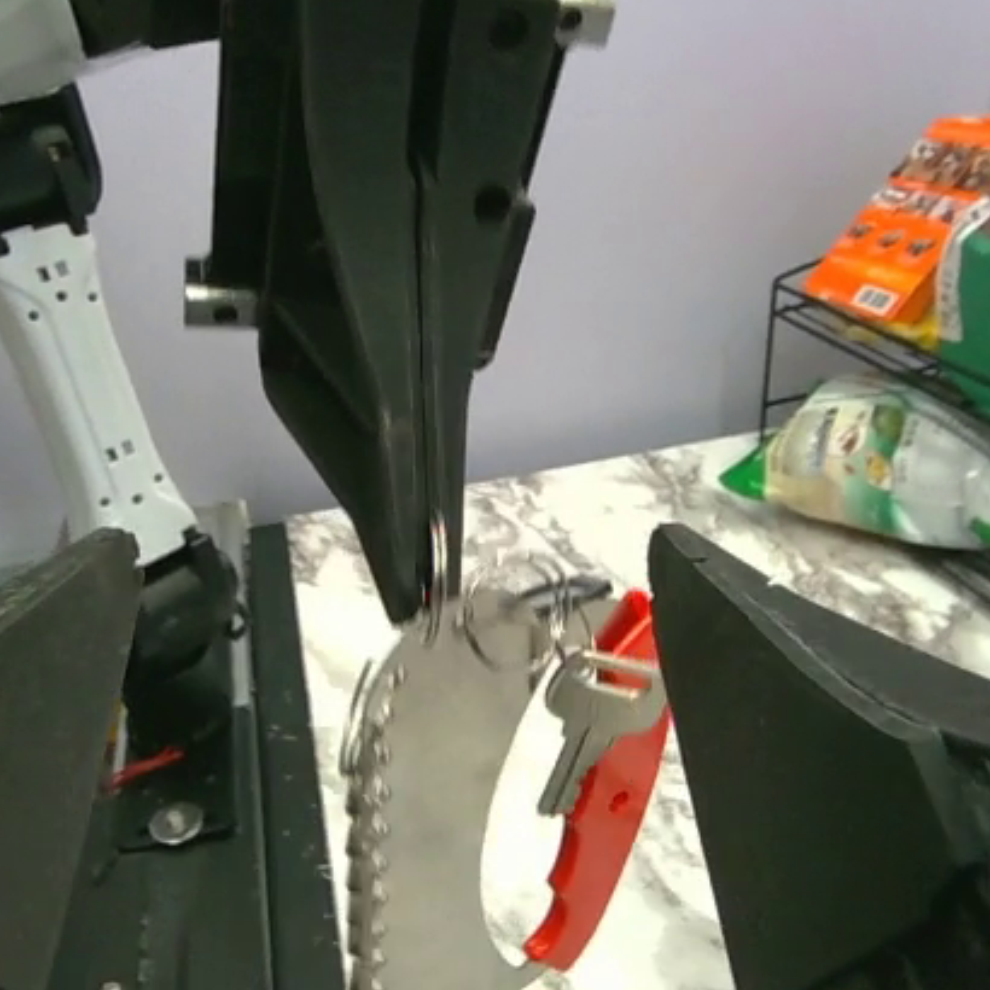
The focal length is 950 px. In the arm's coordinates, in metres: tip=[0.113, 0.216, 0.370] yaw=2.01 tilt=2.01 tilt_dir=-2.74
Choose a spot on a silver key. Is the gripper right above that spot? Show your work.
Silver key: at (583, 694)
Where the gripper would land: (408, 718)
Gap right in the picture ~ 0.031 m
Gap up in the picture ~ 0.007 m
Picture right, in the arm's axes = (cos(yaw), sin(yaw)) = (cos(2.01), sin(2.01)) = (-0.425, 0.905)
Picture up, in the arm's axes = (-sin(yaw), cos(yaw)) = (-0.905, -0.425)
Move = gap right * picture right + gap up * picture up = 0.031 * (-0.425, 0.905) + 0.007 * (-0.905, -0.425) = (-0.020, 0.025) m
Target = tip + move = (0.113, 0.216) + (-0.020, 0.025) = (0.093, 0.241) m
Length of the move = sqrt((-0.020)**2 + 0.025**2) = 0.032 m
Lined up (within 0.02 m)? 0.032 >= 0.02, so no
